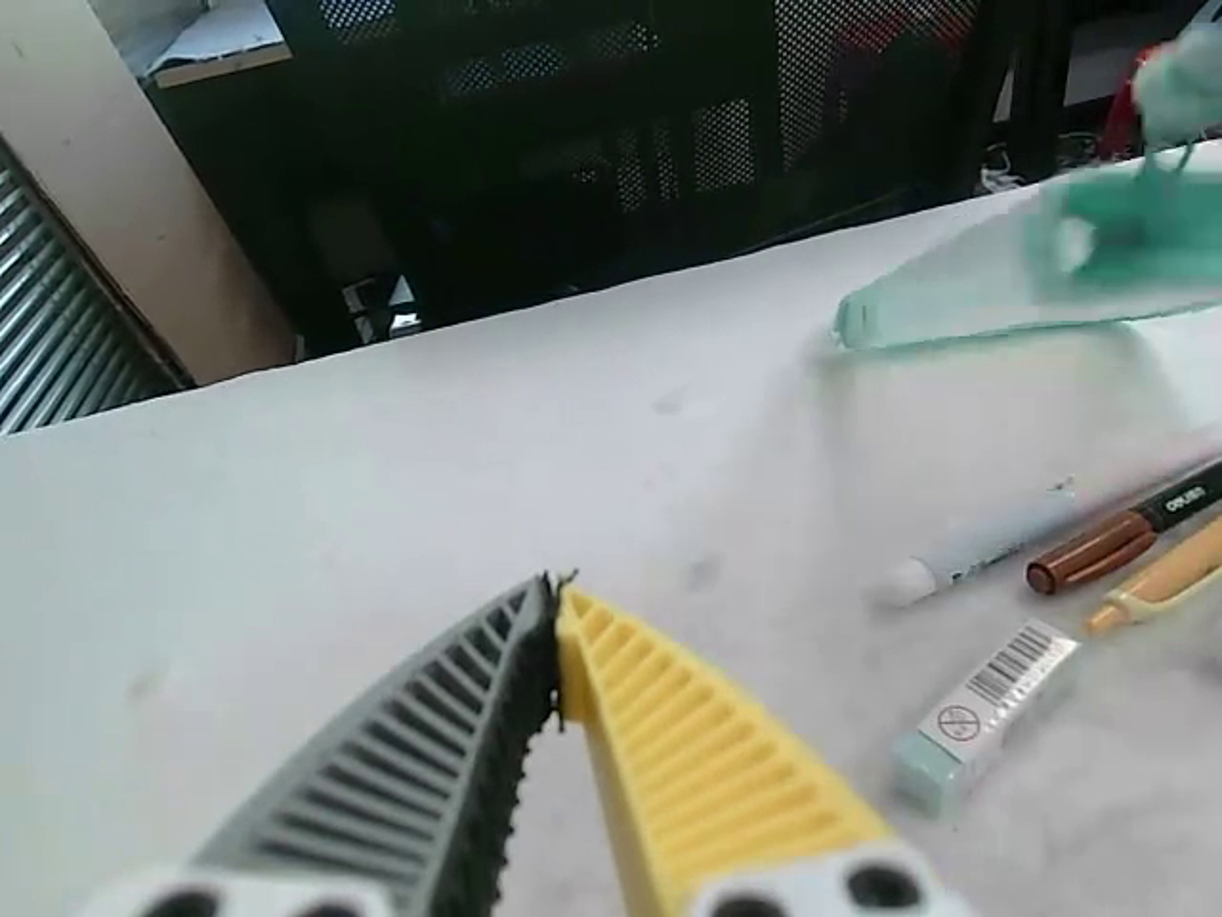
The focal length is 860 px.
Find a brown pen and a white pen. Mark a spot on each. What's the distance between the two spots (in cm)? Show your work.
Brown pen: at (1127, 533), depth ≈ 26.2 cm
White pen: at (965, 549), depth ≈ 27.8 cm
Gap across the image ≈ 4.3 cm
Depth gap = 27.8 − 26.2 = 1.6 cm
Distance = √(gap across the image² + depth gap²) = √(4.3² + 1.6²) = 4.6 cm
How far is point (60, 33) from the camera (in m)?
1.09
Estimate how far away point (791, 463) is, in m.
0.33
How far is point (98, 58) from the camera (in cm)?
116.9
